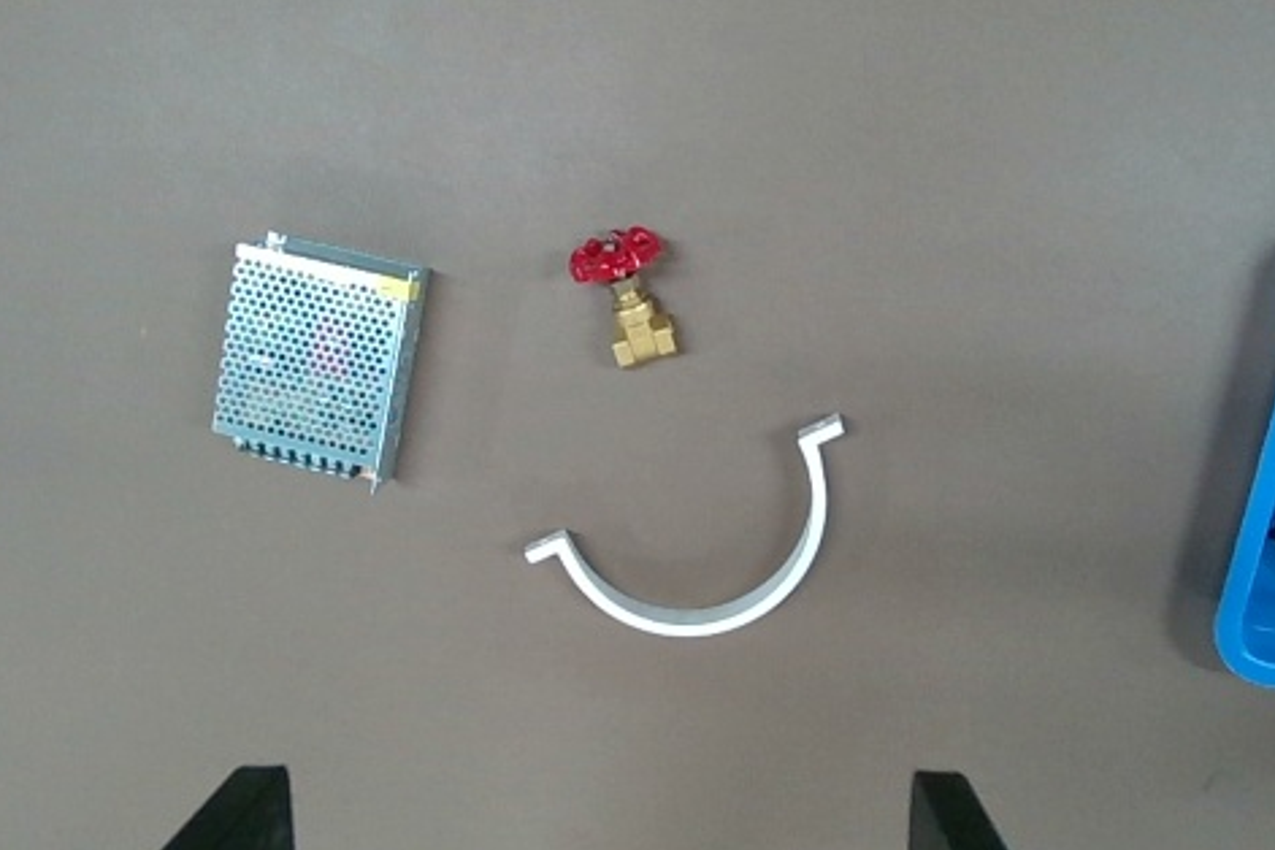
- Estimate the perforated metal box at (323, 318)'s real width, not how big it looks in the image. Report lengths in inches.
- approximately 4 inches
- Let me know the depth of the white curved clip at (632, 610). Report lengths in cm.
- approximately 62 centimeters
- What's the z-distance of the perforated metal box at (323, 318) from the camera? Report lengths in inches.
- approximately 23 inches
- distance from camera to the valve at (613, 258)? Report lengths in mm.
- approximately 561 millimeters
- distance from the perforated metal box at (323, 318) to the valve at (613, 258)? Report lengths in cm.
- approximately 17 centimeters
